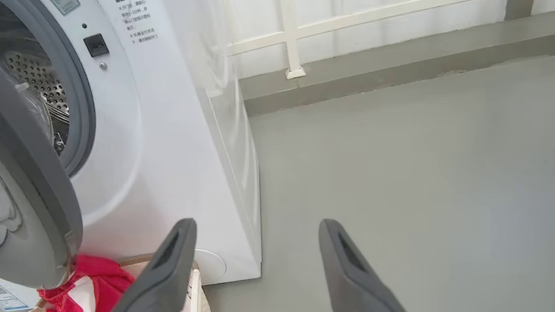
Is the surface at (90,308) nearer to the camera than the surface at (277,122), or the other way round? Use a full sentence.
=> Of the two, the surface at (277,122) and the surface at (90,308), the one nearest the camera is the surface at (90,308).
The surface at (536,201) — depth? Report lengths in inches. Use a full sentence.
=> The distance from the camera to the surface at (536,201) is 24.2 inches.
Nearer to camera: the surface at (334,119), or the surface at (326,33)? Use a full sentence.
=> Comparing the surface at (334,119) and the surface at (326,33), the smaller distance from the camera belongs to the surface at (334,119).
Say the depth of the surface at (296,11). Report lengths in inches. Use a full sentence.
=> In camera coordinates, the surface at (296,11) has a depth of 45.8 inches.
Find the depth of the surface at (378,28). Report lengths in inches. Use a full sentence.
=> The z-distance from the camera to the surface at (378,28) is 50.0 inches.
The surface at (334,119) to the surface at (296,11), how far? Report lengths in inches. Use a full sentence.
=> The surface at (296,11) lies at a distance from the surface at (334,119) of about 17.4 inches.
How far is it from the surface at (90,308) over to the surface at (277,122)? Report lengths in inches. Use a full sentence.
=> The distance from the surface at (90,308) to the surface at (277,122) is 31.7 inches.
